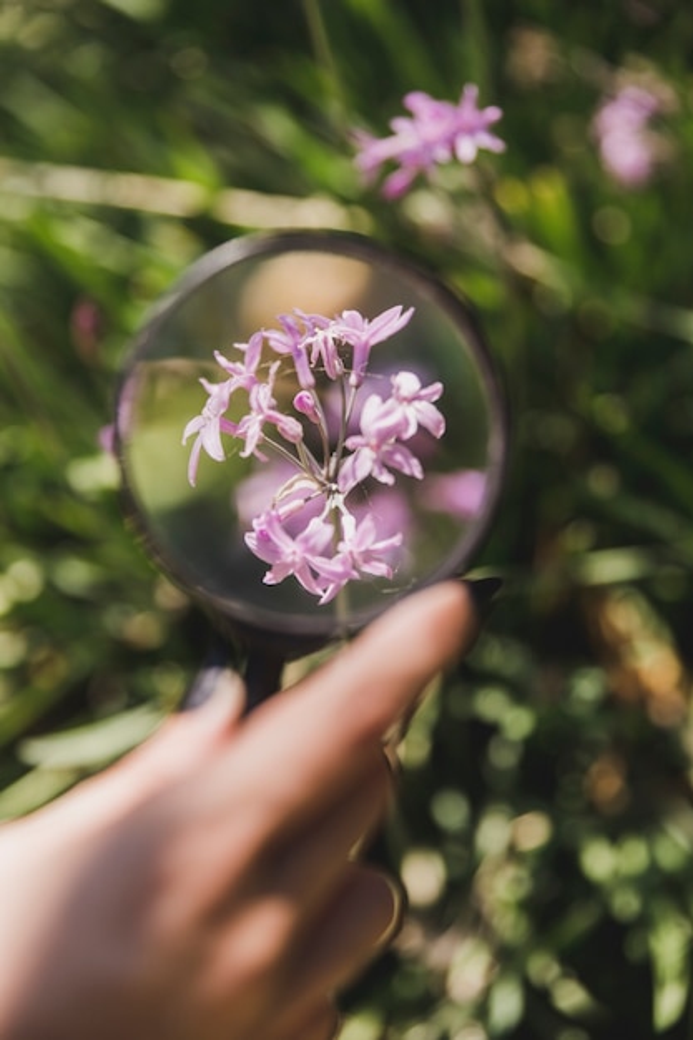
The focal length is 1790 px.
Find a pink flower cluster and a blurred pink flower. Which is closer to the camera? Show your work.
Pink flower cluster: pixel (339, 452), depth ≈ 32.8 cm
Blurred pink flower: pixel (429, 138), depth ≈ 46.8 cm
Compare the depths: 32.8 < 46.8
Answer: pink flower cluster
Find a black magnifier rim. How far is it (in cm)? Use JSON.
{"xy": [384, 263], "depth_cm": 40.5}
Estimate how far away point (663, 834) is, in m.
0.58
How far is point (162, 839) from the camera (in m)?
0.32
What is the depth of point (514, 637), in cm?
62.4
